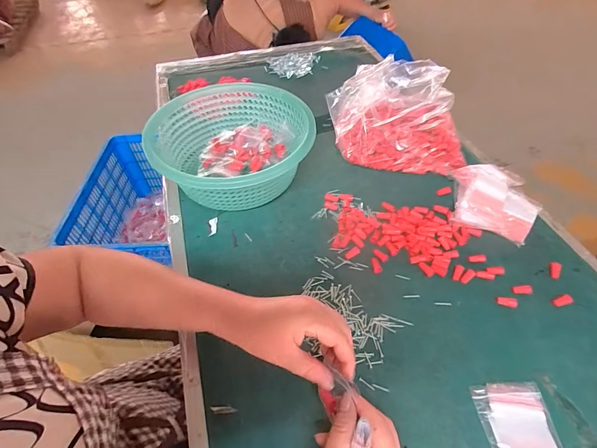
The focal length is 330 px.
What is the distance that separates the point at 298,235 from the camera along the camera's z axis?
0.53m

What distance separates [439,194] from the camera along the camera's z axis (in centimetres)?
58.3

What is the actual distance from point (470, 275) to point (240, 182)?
354 millimetres

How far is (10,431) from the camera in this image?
0.20 meters

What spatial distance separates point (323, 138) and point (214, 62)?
0.46 metres

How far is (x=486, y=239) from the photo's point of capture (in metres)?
0.51

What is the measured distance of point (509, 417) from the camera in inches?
13.75

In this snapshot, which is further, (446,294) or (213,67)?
(213,67)

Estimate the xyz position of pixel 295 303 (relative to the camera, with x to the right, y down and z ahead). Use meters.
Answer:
(-0.003, 0.075, 0.310)

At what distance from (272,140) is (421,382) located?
0.51 m

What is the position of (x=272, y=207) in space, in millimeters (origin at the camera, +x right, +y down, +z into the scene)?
(-46, -29, 580)

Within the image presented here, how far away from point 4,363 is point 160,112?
1.554 ft

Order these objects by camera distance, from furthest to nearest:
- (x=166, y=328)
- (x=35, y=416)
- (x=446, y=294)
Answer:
1. (x=446, y=294)
2. (x=166, y=328)
3. (x=35, y=416)

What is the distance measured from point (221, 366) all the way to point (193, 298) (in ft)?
0.38

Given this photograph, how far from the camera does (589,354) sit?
1.329ft

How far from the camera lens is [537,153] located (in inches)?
72.06

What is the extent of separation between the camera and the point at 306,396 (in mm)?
372

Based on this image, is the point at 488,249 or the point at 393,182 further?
the point at 393,182

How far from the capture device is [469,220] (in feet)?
1.71

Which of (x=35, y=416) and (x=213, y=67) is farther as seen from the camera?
(x=213, y=67)

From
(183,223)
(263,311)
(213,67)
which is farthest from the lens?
(213,67)

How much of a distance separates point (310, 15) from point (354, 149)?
1038 millimetres

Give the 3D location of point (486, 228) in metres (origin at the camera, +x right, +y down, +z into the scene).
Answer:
(0.294, 0.007, 0.516)
